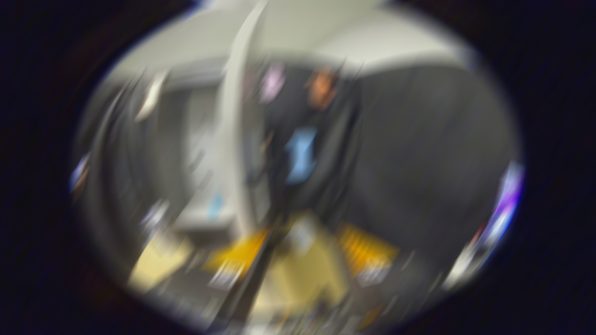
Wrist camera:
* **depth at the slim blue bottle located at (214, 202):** 52.0 centimetres.
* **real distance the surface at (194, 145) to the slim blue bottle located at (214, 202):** 39.6 centimetres.
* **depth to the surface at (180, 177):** 55.3 centimetres.
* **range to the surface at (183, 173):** 58.7 centimetres.
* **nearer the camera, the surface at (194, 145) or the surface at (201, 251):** The surface at (201, 251).
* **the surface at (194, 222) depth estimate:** 45.1 centimetres.
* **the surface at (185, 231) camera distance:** 46.6 centimetres.
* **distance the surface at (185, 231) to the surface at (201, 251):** 15.3 centimetres.
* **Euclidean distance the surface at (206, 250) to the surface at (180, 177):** 41.5 centimetres.
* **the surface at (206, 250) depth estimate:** 53.0 centimetres.
